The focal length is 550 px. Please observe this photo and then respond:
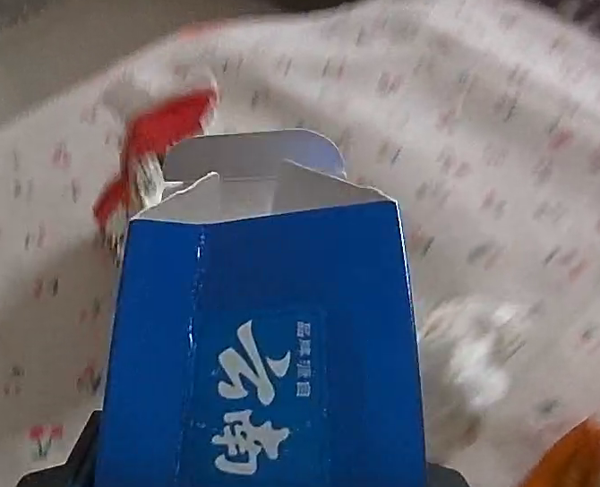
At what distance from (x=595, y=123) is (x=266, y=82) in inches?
8.04

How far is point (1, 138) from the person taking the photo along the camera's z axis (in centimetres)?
31.6

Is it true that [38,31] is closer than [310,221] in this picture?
No

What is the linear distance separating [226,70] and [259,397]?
0.960ft

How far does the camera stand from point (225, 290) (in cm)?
9.6

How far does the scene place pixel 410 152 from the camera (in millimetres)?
287

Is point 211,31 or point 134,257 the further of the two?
point 211,31

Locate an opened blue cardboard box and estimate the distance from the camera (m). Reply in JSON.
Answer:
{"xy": [280, 322], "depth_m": 0.092}

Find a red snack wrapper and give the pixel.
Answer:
(164,134)

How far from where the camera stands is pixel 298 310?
93 millimetres

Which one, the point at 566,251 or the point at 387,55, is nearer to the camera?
the point at 566,251

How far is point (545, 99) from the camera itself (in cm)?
31.6

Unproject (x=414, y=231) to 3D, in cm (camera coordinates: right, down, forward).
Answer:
(5.3, -0.6, 25.3)

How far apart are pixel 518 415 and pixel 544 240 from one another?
0.305 ft

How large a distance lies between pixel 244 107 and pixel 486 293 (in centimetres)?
17.3

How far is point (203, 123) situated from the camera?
0.712 feet

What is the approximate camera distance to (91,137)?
31.0 centimetres

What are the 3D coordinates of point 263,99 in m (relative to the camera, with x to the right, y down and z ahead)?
(-0.020, -0.085, 0.318)

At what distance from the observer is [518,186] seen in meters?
0.273
